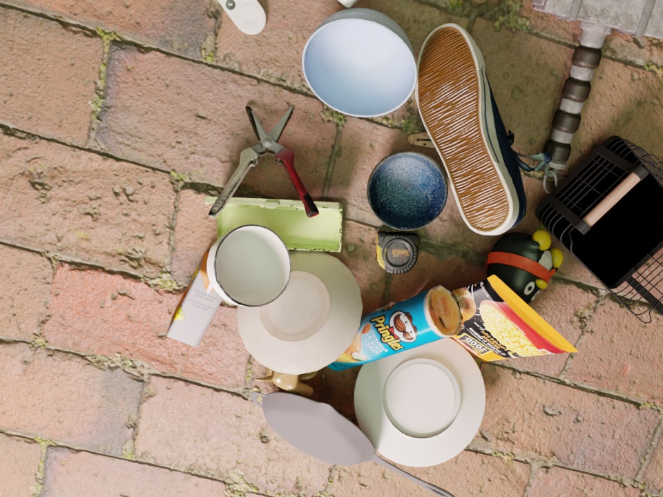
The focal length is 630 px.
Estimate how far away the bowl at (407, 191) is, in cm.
91.3
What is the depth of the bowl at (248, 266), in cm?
88.7
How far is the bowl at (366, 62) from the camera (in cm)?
83.8
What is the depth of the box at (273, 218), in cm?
92.1
